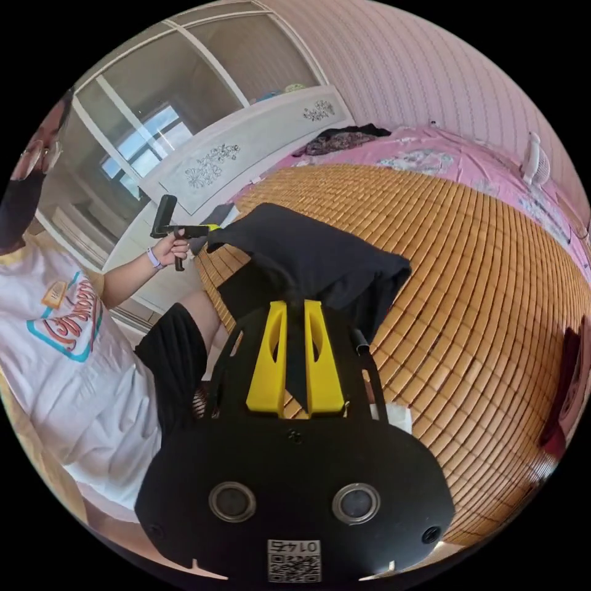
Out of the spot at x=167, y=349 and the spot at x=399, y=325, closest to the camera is the spot at x=399, y=325.
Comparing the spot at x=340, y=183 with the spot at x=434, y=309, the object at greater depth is the spot at x=340, y=183.
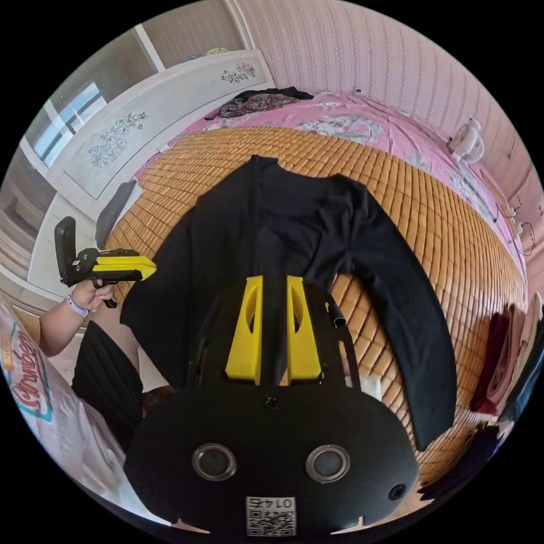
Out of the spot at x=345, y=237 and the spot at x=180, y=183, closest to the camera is the spot at x=345, y=237.
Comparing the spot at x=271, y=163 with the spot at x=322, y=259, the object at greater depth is the spot at x=271, y=163.
